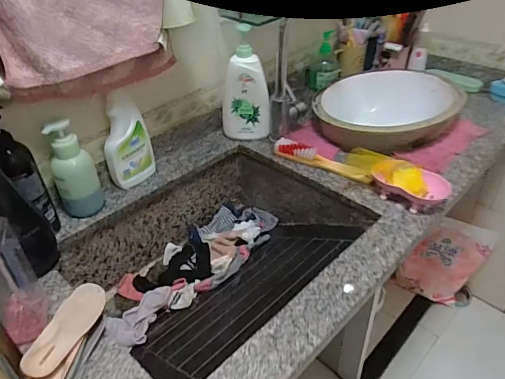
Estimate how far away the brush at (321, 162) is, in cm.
92.9
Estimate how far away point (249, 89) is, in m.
0.94
